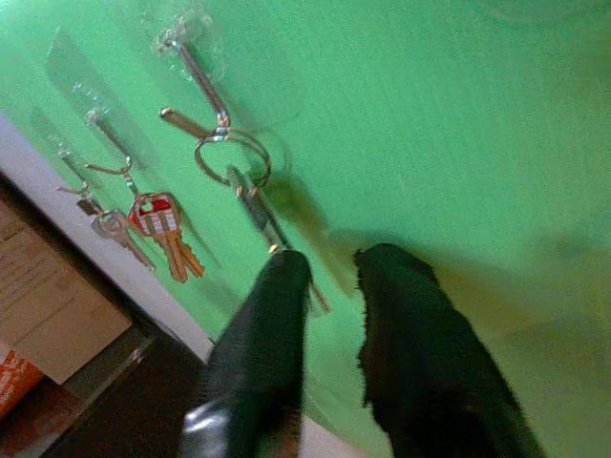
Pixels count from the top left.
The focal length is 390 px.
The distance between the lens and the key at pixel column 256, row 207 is 4.3in.
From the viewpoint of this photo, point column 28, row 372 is 32.5in away.
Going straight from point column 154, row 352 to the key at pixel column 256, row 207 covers 32.6in.
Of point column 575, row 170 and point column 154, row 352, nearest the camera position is point column 575, row 170.
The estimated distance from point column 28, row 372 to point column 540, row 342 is 40.3in.
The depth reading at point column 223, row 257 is 7.8in.
